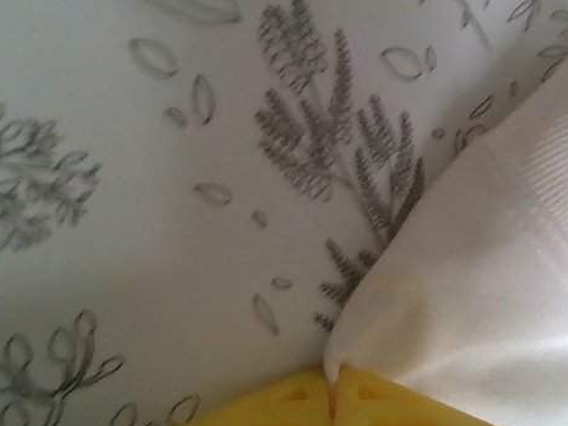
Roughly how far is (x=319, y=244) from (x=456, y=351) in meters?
0.036

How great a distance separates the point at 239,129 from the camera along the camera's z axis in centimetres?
7.6

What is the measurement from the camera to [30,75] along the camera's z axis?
2.51 inches

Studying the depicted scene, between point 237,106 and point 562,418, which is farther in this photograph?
point 562,418

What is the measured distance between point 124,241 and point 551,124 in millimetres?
78

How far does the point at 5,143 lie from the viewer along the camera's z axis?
0.211ft

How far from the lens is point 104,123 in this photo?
0.224 ft

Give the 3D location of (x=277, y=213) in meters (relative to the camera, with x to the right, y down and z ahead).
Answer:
(-0.001, 0.000, 0.081)

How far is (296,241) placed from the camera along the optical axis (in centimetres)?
8.4

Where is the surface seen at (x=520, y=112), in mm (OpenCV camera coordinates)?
(47, -20, 90)

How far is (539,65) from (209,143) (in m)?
0.072

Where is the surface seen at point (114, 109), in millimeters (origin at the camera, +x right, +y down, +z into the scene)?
(-23, -14, 68)

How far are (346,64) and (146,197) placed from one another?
39mm

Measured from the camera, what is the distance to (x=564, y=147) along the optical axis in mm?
85

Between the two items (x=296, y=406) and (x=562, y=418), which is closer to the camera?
(x=296, y=406)

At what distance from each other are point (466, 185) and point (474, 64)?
2.4cm

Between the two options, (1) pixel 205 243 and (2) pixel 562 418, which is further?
(2) pixel 562 418

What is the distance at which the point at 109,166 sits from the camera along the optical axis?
2.74 inches

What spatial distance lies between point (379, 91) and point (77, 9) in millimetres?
48

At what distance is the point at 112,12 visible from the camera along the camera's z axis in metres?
0.066

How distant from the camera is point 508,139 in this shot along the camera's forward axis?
3.43 inches
